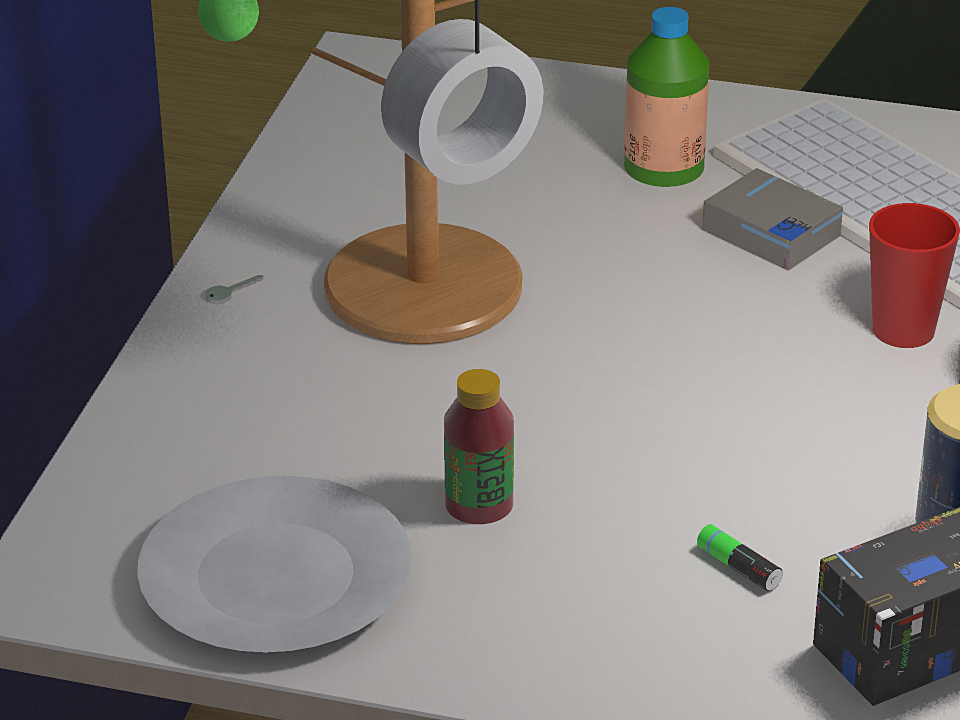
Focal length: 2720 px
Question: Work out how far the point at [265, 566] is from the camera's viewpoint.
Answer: 6.2 ft.

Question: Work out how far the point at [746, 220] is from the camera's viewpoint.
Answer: 7.2 ft.

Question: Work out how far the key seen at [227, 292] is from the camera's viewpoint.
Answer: 7.1 ft.

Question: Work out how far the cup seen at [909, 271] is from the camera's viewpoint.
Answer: 6.7 ft.

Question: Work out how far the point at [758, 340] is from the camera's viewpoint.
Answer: 6.9 ft.

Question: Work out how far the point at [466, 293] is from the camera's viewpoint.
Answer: 7.0 ft.

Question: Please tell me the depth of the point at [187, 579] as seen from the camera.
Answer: 6.1 ft.

